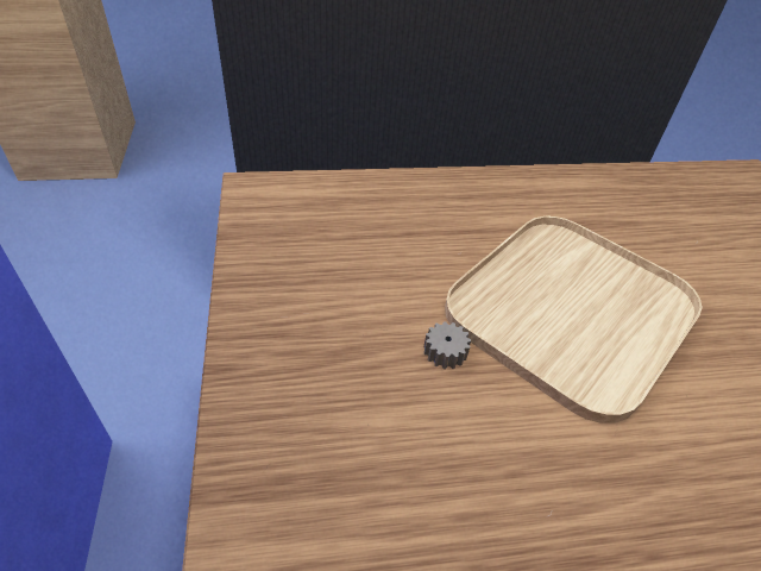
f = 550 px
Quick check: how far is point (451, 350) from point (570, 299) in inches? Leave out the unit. 6.1
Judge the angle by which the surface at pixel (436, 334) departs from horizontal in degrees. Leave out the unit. 2
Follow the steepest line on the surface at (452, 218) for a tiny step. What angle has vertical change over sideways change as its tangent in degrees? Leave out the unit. 0
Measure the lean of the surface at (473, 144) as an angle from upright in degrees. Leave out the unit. 0
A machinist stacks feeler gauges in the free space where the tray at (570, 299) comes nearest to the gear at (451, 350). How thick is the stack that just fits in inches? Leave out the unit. 0.2
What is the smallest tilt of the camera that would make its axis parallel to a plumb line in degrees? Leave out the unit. 44
